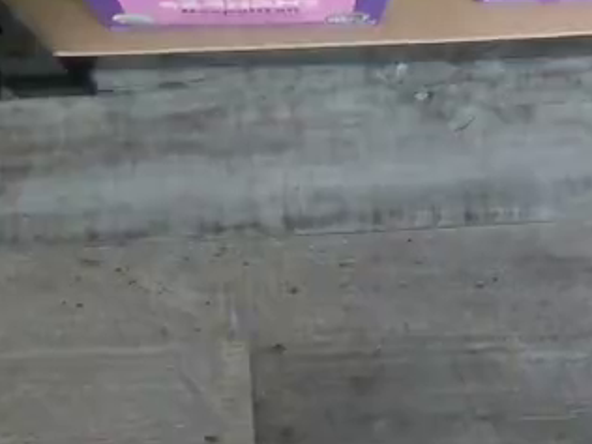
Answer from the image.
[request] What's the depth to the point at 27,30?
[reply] ~517 mm
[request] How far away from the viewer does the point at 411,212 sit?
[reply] ~624 mm
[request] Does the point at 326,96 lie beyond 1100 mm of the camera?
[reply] no
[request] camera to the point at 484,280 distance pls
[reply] ~618 mm
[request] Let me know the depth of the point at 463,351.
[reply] ~613 mm
